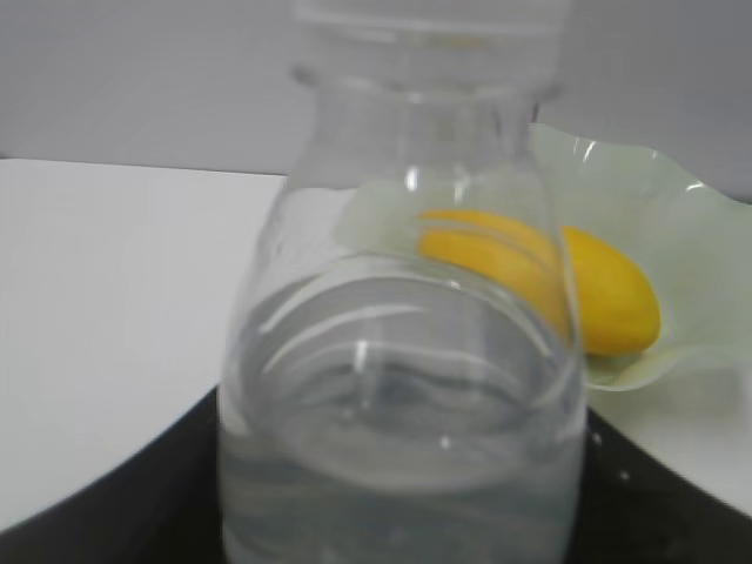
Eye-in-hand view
Is the plate @ (692, 248) most distant from the left or right edge of the photo?
Answer: left
If the camera panned right, would the plate @ (692, 248)'s distance from the centre of the view grow?
Answer: no
Taking min over x of the image's centre point and the mango @ (599, 289), which would be picked, the centre or the object?
Answer: the centre
